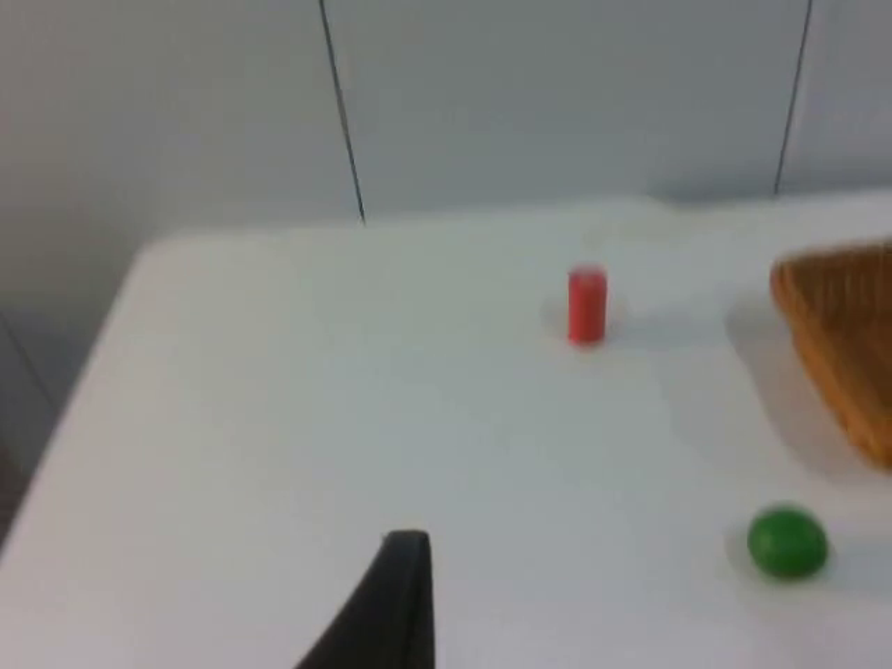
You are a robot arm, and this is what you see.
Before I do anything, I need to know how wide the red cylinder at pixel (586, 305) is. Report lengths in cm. 2.9 cm
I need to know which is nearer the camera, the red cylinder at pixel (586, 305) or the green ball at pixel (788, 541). The green ball
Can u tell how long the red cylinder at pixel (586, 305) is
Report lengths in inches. 2.5 in
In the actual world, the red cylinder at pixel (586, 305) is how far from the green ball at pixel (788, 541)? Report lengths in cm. 23.6 cm
